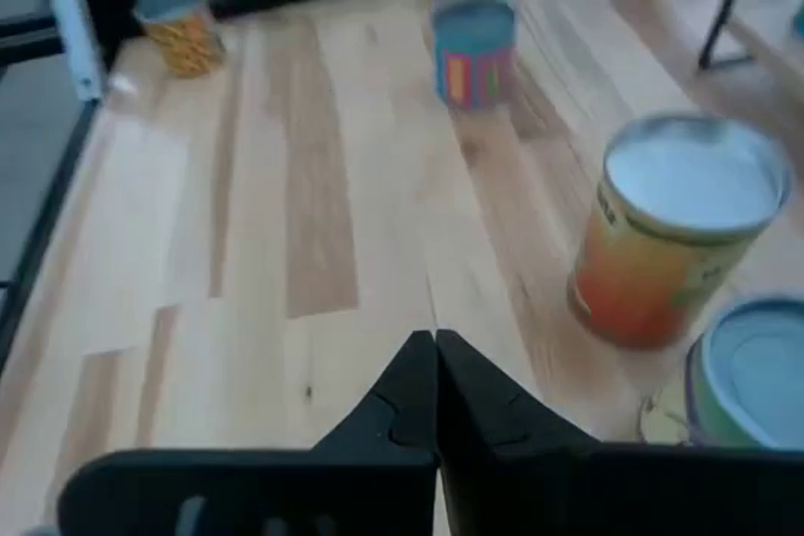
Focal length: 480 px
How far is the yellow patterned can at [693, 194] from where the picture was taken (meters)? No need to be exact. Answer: Its depth is about 0.19 meters.
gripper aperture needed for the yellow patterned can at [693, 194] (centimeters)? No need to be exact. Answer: 7 centimeters wide.
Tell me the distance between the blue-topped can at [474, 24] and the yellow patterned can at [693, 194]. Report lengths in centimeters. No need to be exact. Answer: About 23 centimeters apart.
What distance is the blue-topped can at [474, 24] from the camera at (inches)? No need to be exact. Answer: I'd say 14 inches.
